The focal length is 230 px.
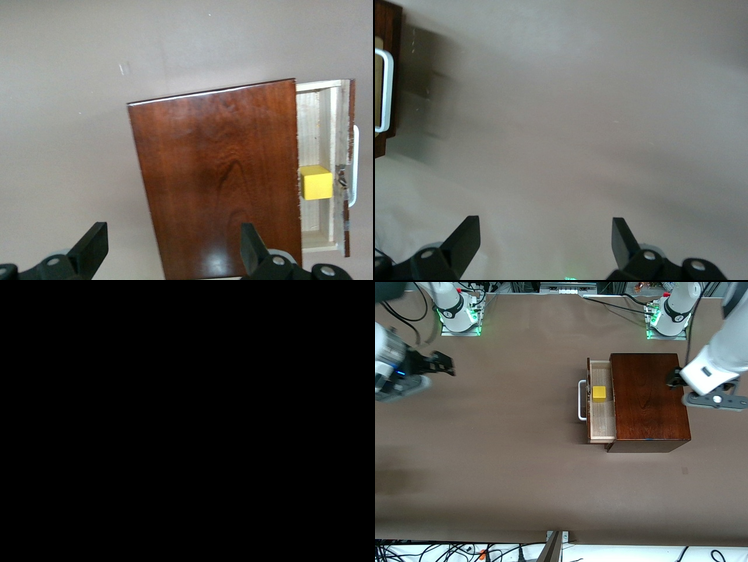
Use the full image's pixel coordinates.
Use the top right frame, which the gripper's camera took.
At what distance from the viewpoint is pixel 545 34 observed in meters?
0.499

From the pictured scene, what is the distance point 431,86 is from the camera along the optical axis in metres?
0.587

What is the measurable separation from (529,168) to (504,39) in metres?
0.318

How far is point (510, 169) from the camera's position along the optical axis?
60.0 cm

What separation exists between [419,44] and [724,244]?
899 millimetres

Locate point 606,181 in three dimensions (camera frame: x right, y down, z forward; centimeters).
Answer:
(10.6, 9.9, 55.6)

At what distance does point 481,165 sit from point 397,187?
0.315m

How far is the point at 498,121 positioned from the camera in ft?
1.881

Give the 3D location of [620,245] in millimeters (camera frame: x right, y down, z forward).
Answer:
(33, 59, 127)

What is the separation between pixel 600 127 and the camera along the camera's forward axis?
0.527 m

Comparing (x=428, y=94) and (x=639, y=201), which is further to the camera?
(x=428, y=94)

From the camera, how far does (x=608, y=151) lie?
537 millimetres

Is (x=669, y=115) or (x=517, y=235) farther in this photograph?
(x=517, y=235)

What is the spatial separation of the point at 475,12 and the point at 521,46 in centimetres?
13.4

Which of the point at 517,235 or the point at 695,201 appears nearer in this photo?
the point at 695,201

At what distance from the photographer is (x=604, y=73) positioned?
0.496 meters

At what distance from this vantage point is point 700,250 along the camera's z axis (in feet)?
1.811

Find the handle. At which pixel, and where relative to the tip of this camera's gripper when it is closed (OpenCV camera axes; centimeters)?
[384, 90], offset (-34.3, -16.1, 28.0)
